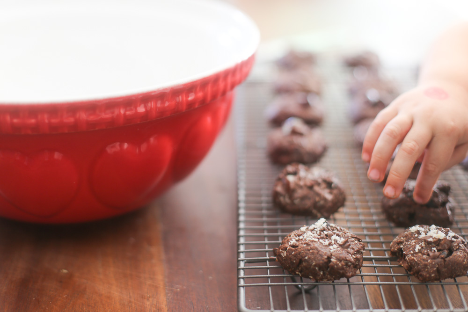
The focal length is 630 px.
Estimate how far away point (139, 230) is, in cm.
55.0
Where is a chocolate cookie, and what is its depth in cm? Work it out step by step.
Location: (321, 252)
Edges: (273, 250), (361, 253)
Span in the image = √((361 - 273)² + (253 - 250)²) = 88 px
Actual span ≈ 6.4 cm
Depth = focal length × actual span / span in the image = 630 × 6.4 / 88 = 45.8 cm
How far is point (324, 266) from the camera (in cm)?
44.5
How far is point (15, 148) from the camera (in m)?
0.435
